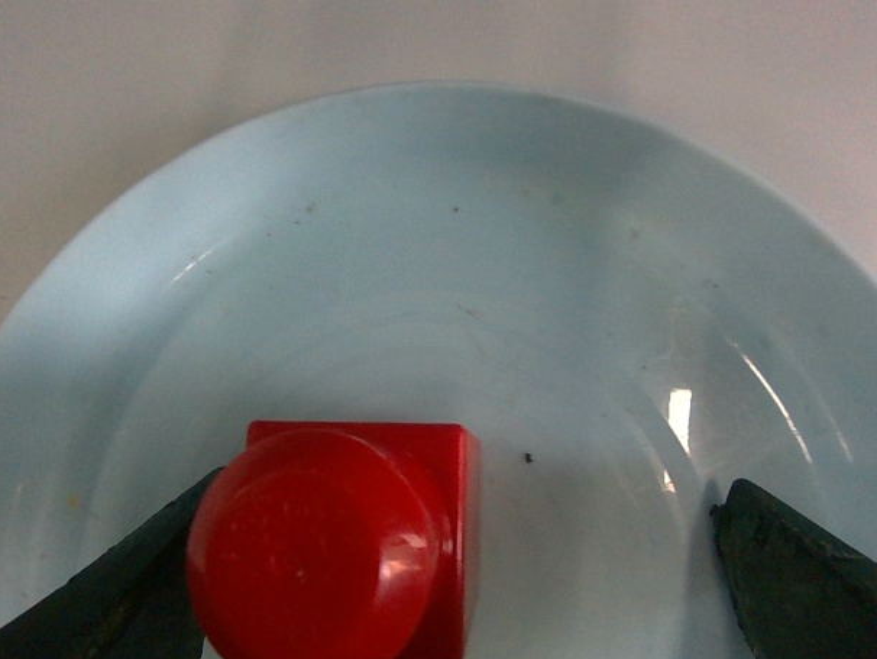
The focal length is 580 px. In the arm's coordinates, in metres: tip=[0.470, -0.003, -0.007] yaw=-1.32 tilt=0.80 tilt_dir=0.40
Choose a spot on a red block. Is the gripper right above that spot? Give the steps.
Red block: pixel (349, 543)
Where the gripper would land: (474, 491)
Error right in the image ≈ -0.011 m
Error up in the image ≈ -0.007 m
Image right, in the arm's axes = (cos(yaw), sin(yaw)) = (cos(-1.32), sin(-1.32)) = (0.248, -0.969)
Image up, in the arm's axes = (-sin(yaw), cos(yaw)) = (0.969, 0.248)
Move = error right × image right + error up × image up = -0.011 × (0.248, -0.969) + (-0.007) × (0.969, 0.248) = (-0.010, 0.009) m
New position = tip + move = (0.470, -0.003) + (-0.010, 0.009) = (0.460, 0.006) m
Distance to move = √((-0.010)² + 0.009²) = 0.013 m
Lined up (within 0.02 m)? 0.013 < 0.02, so yes
